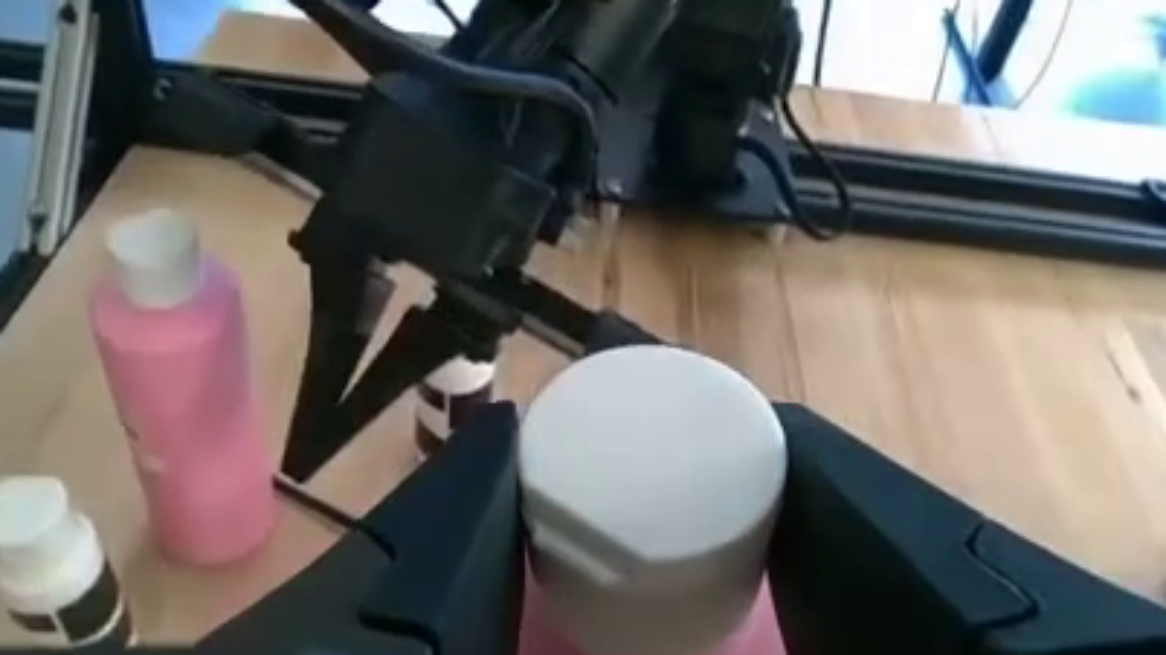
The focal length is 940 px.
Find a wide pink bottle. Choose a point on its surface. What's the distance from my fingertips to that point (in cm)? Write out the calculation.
Where the fingertips would meet: at (654, 438), depth ≈ 10.9 cm
Wide pink bottle: at (166, 302), depth ≈ 30.8 cm
Ahead = object depth - fingertip depth = 30.8 - 10.9 = 19.9 cm
Right of the fingertips ≈ -14.1 cm
Down from the fingertips ≈ -1.1 cm
Distance = sqrt(ahead^2 + right^2 + down^2) = sqrt(19.9^2 + (-14.1)^2 + (-1.1)^2) = 24.4 cm
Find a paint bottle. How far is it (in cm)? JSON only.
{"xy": [50, 566], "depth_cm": 30.3}
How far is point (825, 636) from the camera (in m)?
0.08
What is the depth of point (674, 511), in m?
0.09
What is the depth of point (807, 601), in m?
0.08
